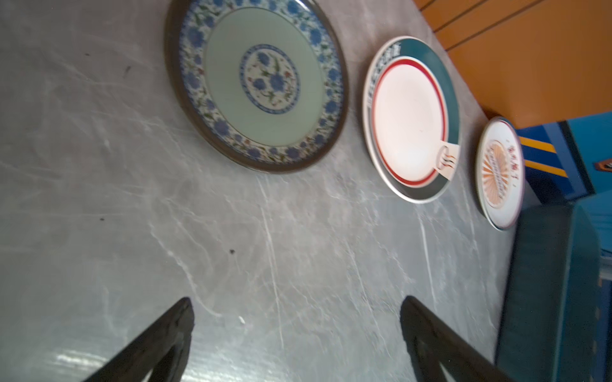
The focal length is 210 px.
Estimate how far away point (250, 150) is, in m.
0.17
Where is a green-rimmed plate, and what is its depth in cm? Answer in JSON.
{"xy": [410, 122], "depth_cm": 27.0}
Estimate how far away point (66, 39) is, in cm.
12.6
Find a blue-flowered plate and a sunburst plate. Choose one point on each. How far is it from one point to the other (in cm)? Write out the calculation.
Blue-flowered plate: pixel (261, 83), depth ≈ 18.3 cm
Sunburst plate: pixel (499, 172), depth ≈ 38.7 cm
Offset in the image plane ≈ 40.1 cm
Depth offset = 38.7 - 18.3 = 20.4 cm
Distance = sqrt(offset in the image plane^2 + depth offset^2) = sqrt(40.1^2 + 20.4^2) = 45.0 cm
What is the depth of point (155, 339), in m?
0.07
